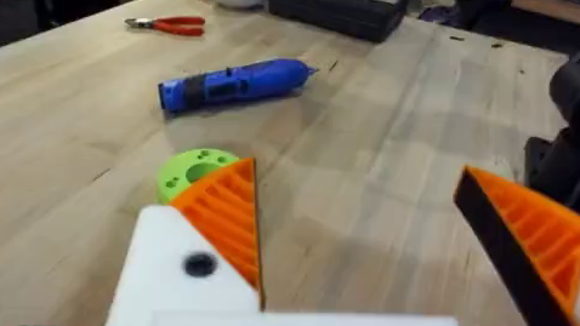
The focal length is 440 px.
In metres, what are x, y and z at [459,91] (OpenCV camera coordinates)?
(0.250, -0.107, 0.679)

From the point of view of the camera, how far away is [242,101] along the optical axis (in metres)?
0.57

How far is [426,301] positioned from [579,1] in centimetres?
160.2

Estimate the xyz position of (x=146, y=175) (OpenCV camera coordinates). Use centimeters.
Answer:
(-14.3, 1.2, 42.8)

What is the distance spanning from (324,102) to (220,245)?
1.542 feet

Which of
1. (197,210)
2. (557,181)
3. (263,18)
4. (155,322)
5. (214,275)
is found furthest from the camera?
(263,18)

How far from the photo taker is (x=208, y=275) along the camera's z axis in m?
0.13

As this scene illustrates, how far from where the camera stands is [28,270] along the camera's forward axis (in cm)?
32.0

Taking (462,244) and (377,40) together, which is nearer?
(462,244)

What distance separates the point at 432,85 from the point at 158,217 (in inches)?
24.04

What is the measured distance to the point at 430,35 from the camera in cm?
87.0

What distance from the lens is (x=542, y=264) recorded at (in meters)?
0.17

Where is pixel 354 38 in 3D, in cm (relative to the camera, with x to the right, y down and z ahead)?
(11.6, -22.6, 80.7)

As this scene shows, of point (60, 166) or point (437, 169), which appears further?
point (437, 169)

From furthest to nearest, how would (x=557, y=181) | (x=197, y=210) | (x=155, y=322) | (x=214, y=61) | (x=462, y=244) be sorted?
(x=214, y=61)
(x=557, y=181)
(x=462, y=244)
(x=197, y=210)
(x=155, y=322)

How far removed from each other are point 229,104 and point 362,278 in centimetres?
28.8

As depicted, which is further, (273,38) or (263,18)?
(263,18)

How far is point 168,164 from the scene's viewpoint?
414 millimetres

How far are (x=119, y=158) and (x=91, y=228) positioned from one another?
0.328 feet

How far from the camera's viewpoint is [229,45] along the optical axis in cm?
71.2

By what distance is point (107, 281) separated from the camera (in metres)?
0.32

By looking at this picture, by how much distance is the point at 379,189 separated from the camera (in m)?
0.46

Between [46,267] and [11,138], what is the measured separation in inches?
7.48
